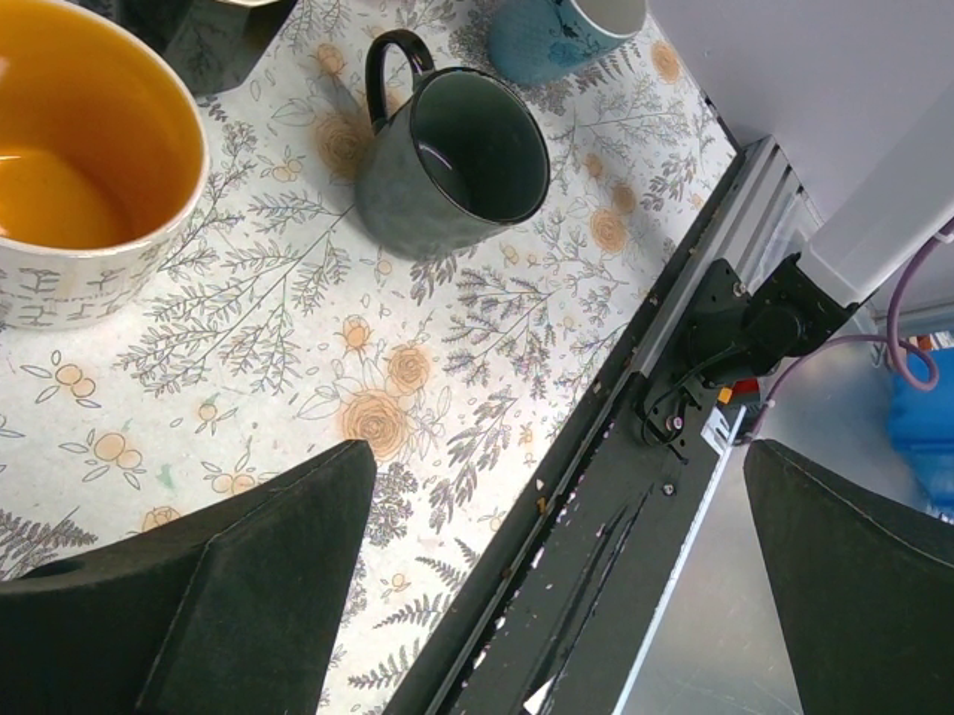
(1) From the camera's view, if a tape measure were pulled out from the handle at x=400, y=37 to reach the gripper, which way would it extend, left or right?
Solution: Right.
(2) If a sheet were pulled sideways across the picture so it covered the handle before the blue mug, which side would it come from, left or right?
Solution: Left.
